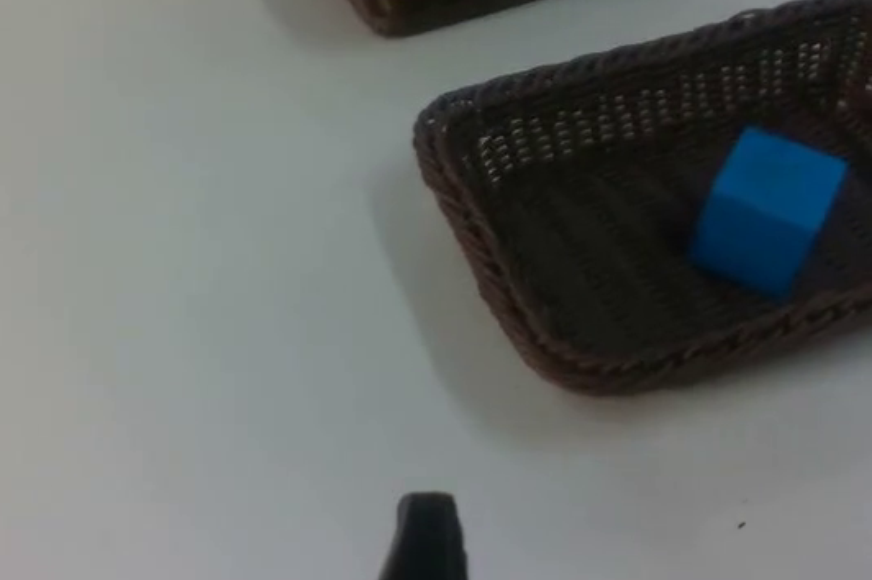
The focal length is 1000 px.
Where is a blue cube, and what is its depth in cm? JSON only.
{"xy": [776, 185], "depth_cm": 46.1}
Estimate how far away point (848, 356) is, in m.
0.477
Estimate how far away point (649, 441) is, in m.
0.453
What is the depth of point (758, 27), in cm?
53.6
